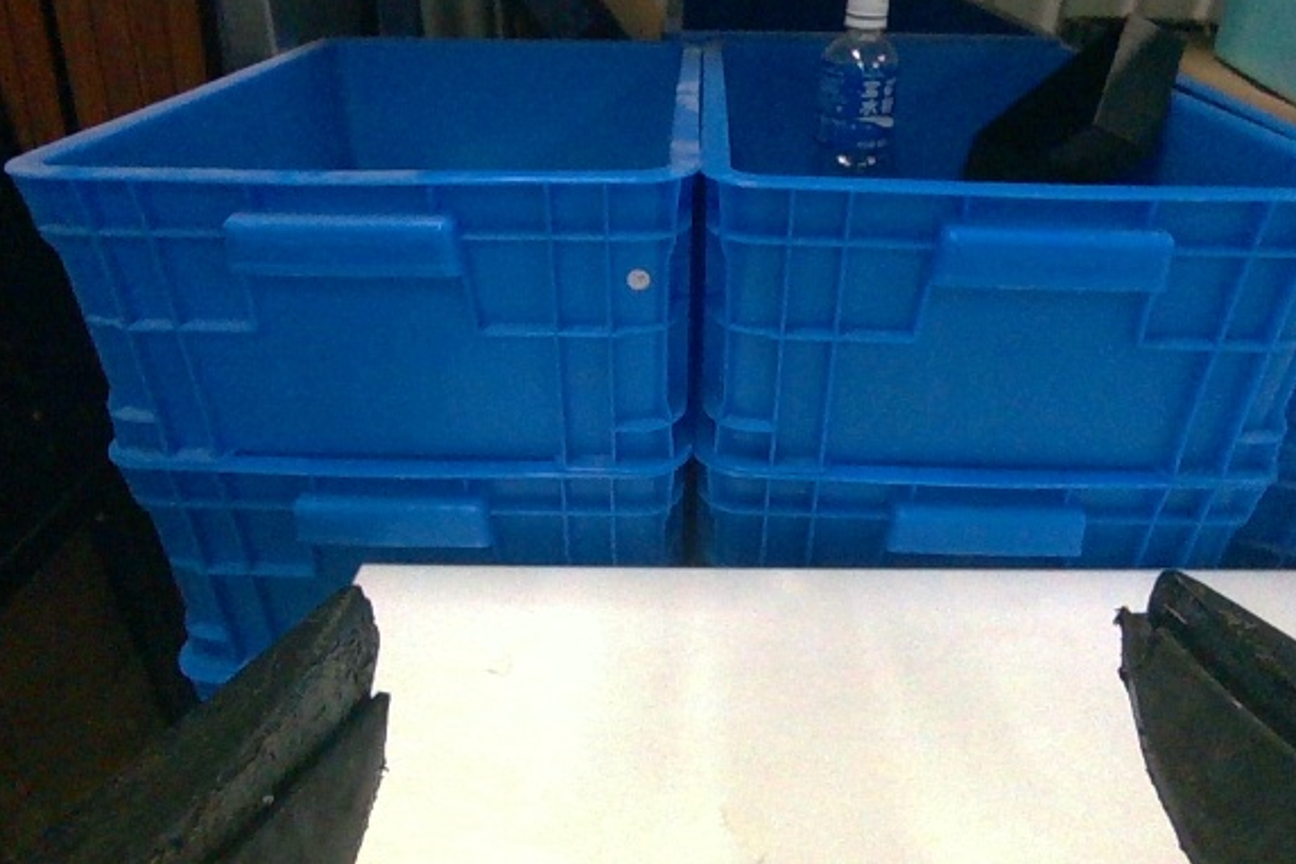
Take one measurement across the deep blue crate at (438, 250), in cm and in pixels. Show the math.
Real size ≈ 29.6 cm
Endpoints: (54, 244), (689, 255)
Apparent size = √((689 − 54)² + (255 − 244)²) = 635 px
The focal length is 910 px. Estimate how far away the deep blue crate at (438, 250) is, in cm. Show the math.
Depth = focal length × real size ÷ apparent size = 910 × 29.6 ÷ 635 = 42.4 cm
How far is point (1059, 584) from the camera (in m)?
0.481
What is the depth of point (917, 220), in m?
0.407
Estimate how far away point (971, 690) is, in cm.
41.9
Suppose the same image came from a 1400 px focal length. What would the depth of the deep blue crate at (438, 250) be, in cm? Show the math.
Depth = focal length × real size ÷ apparent size = 1400 × 29.6 ÷ 635 = 65.3 cm
